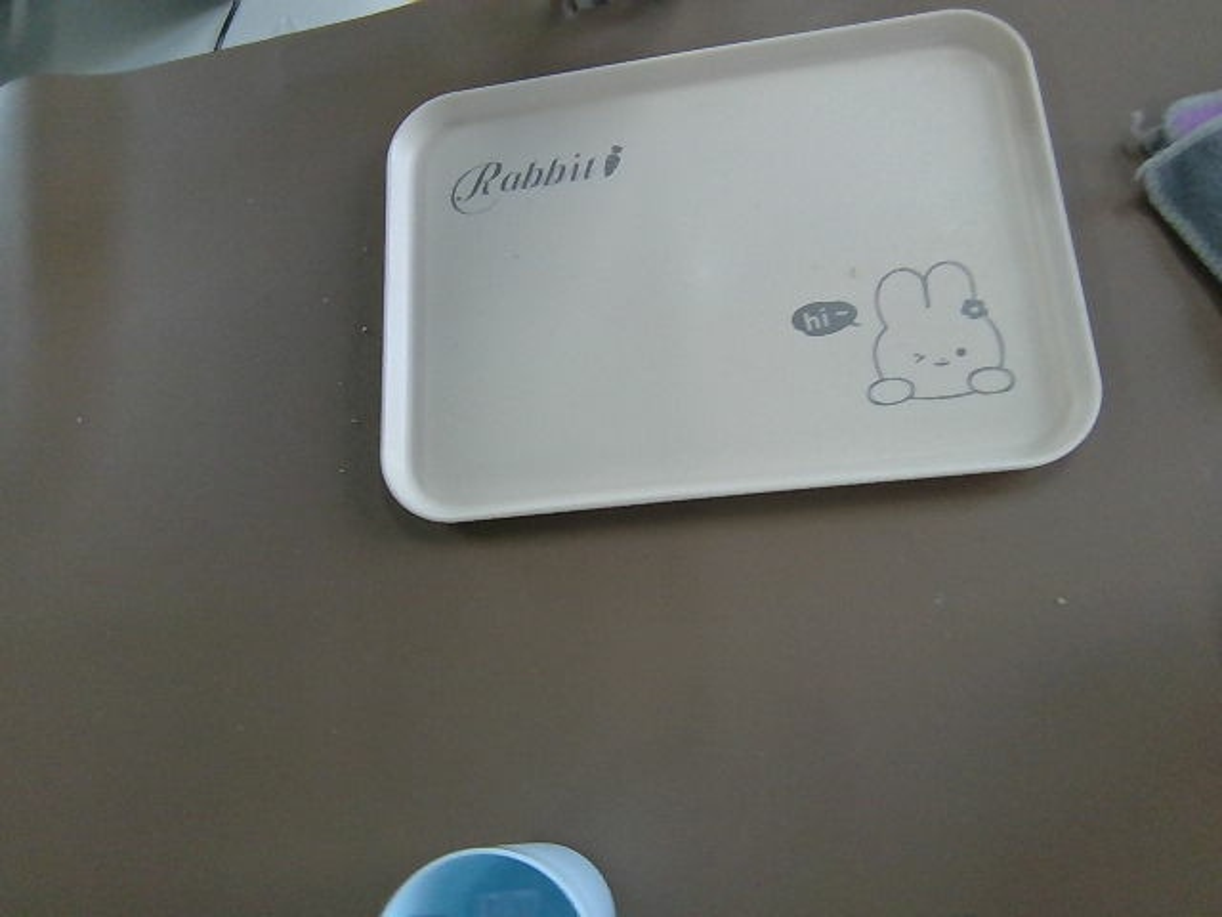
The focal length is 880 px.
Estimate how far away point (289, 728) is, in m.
0.39
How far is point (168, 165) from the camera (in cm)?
48.1
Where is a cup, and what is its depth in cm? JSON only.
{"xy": [516, 879], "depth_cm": 34.5}
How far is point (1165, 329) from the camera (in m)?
0.37
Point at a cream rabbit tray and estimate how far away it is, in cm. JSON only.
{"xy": [760, 266], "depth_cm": 40.7}
